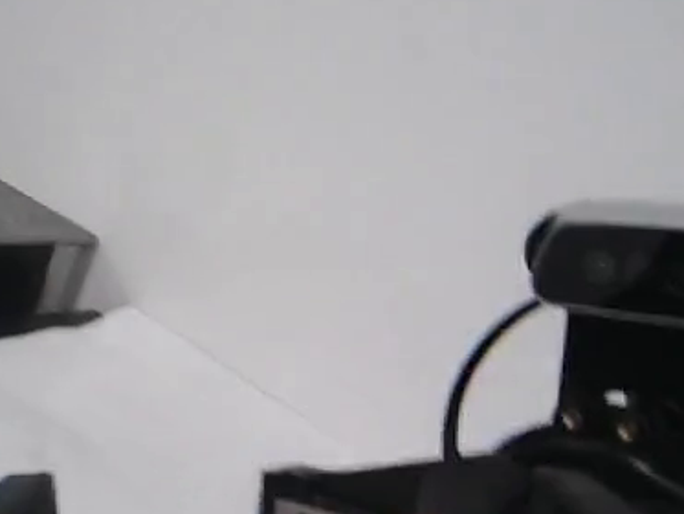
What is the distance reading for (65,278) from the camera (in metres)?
0.846

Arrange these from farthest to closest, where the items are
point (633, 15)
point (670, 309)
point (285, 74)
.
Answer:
1. point (285, 74)
2. point (633, 15)
3. point (670, 309)

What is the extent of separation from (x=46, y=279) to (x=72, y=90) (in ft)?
0.608

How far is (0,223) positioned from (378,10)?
1.219 ft

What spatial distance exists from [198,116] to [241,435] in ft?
0.950

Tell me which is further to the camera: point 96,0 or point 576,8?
point 96,0

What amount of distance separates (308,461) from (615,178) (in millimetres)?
330

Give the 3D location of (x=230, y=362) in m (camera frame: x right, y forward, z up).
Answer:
(-0.104, 0.835, -0.098)

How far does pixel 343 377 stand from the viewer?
2.627 feet

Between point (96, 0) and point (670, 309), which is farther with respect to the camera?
point (96, 0)

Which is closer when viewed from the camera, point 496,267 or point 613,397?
point 613,397

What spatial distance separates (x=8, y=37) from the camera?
0.875 m

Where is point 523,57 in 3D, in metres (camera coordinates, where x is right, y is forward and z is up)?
(0.139, 0.719, 0.153)

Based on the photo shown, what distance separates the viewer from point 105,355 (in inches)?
30.07

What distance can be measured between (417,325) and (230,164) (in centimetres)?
22.1

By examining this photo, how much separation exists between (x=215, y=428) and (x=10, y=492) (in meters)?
0.639

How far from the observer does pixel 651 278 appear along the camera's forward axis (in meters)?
0.211

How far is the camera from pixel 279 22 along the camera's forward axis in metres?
0.780

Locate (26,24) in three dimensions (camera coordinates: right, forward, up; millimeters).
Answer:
(-303, 865, 223)

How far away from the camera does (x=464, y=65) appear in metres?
0.734

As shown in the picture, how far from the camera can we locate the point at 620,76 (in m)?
0.699

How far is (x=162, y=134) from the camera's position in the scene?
0.832m

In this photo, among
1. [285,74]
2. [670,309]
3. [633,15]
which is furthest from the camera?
[285,74]
